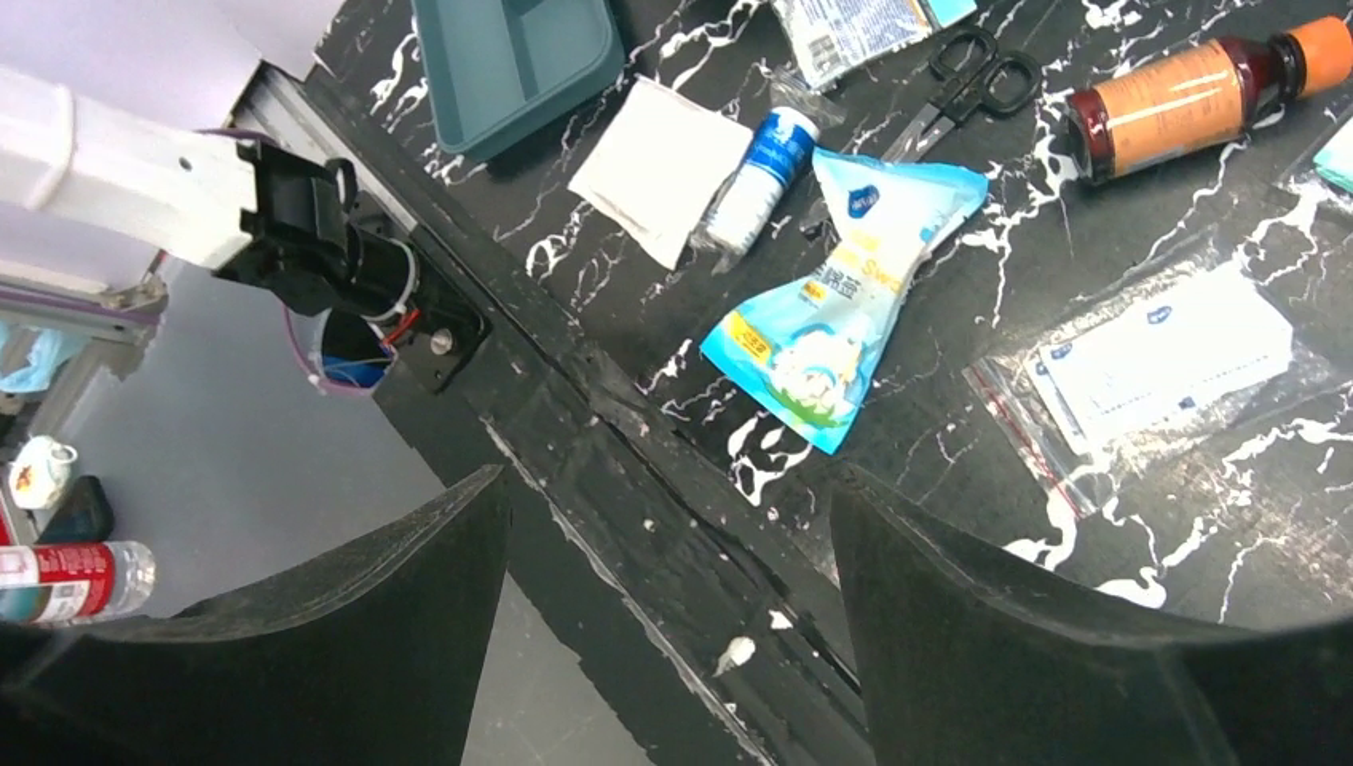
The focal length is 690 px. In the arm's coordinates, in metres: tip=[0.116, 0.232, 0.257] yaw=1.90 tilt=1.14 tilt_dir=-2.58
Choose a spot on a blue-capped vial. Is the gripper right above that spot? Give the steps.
Blue-capped vial: pixel (763, 160)
Spot straight below the gripper: (877, 512)
Error right in the image ≈ -0.044 m
Error up in the image ≈ 0.199 m
Image right, in the arm's axes = (cos(yaw), sin(yaw)) = (cos(1.90), sin(1.90)) = (-0.323, 0.946)
Image up, in the arm's axes = (-sin(yaw), cos(yaw)) = (-0.946, -0.323)
Move = error right × image right + error up × image up = -0.044 × (-0.323, 0.946) + 0.199 × (-0.946, -0.323) = (-0.174, -0.106) m
Target = tip + move = (0.116, 0.232) + (-0.174, -0.106) = (-0.058, 0.126) m
Distance to move = √((-0.174)² + (-0.106)²) = 0.204 m
Lined up (within 0.02 m)? 0.204 ≥ 0.02, so no
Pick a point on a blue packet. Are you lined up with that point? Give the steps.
Blue packet: pixel (838, 296)
Spot straight below the gripper: (877, 512)
Error right in the image ≈ -0.005 m
Error up in the image ≈ 0.109 m
Image right, in the arm's axes = (cos(yaw), sin(yaw)) = (cos(1.90), sin(1.90)) = (-0.323, 0.946)
Image up, in the arm's axes = (-sin(yaw), cos(yaw)) = (-0.946, -0.323)
Move = error right × image right + error up × image up = -0.005 × (-0.323, 0.946) + 0.109 × (-0.946, -0.323) = (-0.101, -0.040) m
Target = tip + move = (0.116, 0.232) + (-0.101, -0.040) = (0.015, 0.192) m
Distance to move = √((-0.101)² + (-0.040)²) = 0.109 m
Lined up (within 0.02 m)? 0.109 ≥ 0.02, so no
